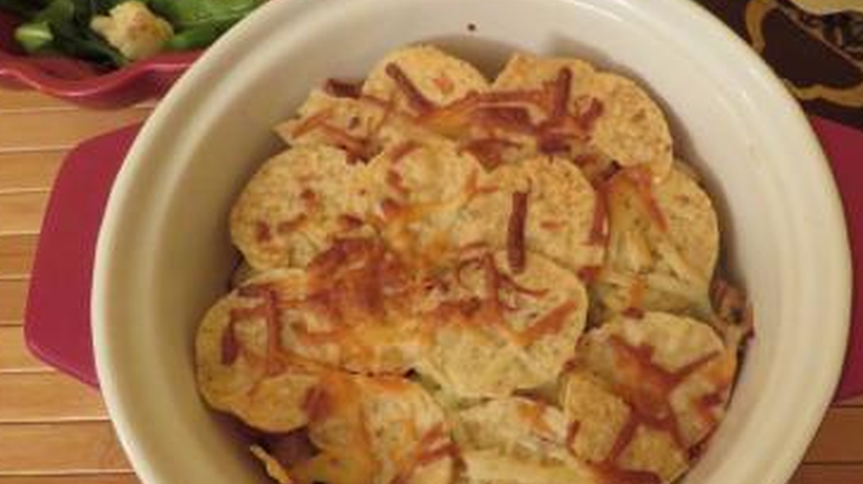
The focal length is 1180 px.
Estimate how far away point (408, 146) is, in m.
0.330
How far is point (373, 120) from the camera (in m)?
0.338
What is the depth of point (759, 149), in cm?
30.7
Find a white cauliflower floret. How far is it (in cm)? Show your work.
Pixel: (132, 29)
Opposite edges: (91, 20), (172, 34)
Size in pixels = √((172 - 91)² + (34 - 20)²) = 82 px
Physical size ≈ 2.7 cm
Depth = focal length × physical size / size in pixels = 1180 × 2.7 / 82 = 38.9 cm
